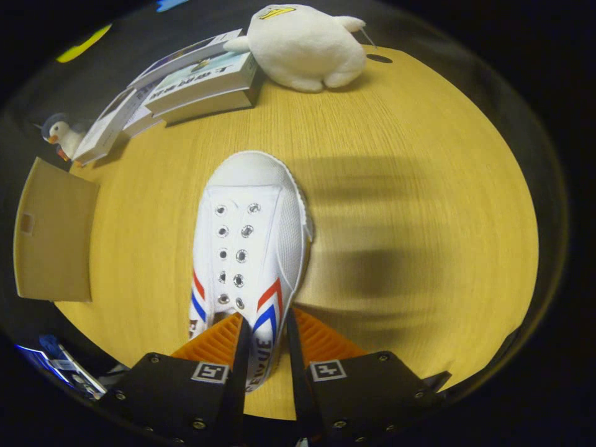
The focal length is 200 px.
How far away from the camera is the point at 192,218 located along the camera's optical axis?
201 millimetres

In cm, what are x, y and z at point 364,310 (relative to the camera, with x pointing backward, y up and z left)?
(-14.7, -8.0, -5.7)

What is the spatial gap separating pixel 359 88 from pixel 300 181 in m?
0.195

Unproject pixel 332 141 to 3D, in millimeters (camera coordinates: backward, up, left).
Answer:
(-195, 98, -38)

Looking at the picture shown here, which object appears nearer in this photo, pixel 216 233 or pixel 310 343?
pixel 310 343

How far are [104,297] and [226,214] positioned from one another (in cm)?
31.2

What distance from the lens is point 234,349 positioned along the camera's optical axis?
0.268 feet

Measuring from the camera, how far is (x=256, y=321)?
0.367ft

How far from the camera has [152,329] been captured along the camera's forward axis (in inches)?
6.78

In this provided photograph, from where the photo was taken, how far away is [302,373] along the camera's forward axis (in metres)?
0.066

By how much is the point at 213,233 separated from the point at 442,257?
0.191 m

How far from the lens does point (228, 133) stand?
8.89 inches

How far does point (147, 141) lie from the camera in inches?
10.49

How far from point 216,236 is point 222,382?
105 millimetres

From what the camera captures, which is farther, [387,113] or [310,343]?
[387,113]

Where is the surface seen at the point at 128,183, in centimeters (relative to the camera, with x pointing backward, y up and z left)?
(-24.6, 8.2, 27.5)

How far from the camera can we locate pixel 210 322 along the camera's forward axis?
11.7 centimetres

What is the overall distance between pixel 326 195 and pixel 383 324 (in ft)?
0.454

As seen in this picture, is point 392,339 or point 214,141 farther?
point 214,141

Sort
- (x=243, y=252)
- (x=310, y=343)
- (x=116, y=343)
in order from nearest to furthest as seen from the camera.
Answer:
1. (x=310, y=343)
2. (x=243, y=252)
3. (x=116, y=343)

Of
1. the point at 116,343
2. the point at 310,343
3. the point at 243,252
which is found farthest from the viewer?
the point at 116,343

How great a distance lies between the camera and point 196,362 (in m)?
0.058

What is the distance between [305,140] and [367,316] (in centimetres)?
20.1
